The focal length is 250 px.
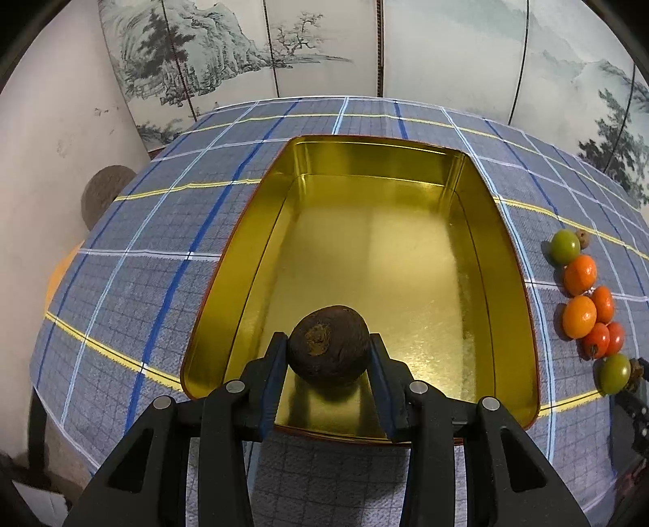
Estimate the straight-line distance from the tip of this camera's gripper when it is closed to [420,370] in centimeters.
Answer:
6.5

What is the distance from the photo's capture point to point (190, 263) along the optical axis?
0.200 m

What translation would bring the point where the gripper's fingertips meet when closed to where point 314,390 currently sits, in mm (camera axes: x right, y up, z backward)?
(-6, -35, -6)

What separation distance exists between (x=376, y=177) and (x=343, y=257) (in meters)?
0.102

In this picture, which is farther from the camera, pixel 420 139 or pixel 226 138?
pixel 226 138

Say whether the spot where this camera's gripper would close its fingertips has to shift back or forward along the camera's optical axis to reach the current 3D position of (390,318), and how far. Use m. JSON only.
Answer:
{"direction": "forward", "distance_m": 0.030}

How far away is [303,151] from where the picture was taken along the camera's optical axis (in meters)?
0.218

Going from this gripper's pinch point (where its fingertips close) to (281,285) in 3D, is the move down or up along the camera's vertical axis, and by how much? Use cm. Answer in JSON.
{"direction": "up", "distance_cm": 2.6}

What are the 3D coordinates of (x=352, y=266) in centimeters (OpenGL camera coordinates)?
(2.1, 0.5, -18.6)

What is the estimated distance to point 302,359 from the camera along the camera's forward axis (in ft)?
0.338

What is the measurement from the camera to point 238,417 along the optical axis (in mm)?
65

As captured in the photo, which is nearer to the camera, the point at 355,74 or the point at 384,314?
the point at 384,314

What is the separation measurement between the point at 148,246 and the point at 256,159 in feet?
0.569

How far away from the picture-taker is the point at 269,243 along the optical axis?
0.193 metres

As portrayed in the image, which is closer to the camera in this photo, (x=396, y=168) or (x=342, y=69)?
(x=396, y=168)

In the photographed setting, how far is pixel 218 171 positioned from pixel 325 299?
0.238 meters

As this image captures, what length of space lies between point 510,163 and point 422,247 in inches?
10.58

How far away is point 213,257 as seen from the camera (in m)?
0.202

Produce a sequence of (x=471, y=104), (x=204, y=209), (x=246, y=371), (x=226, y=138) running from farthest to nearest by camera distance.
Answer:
1. (x=471, y=104)
2. (x=226, y=138)
3. (x=204, y=209)
4. (x=246, y=371)

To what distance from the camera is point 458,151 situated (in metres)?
0.187

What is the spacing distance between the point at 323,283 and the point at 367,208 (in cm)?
8.9

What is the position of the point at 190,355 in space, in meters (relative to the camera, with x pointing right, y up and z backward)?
(-0.065, -0.040, -0.104)

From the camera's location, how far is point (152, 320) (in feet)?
0.554

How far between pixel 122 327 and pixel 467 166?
0.348 metres

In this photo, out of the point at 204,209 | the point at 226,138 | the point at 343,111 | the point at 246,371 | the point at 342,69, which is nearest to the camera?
the point at 246,371

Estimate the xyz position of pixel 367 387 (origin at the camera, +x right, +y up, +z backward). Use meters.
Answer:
(0.025, -0.068, -0.136)

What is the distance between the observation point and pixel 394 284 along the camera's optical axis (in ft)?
0.574
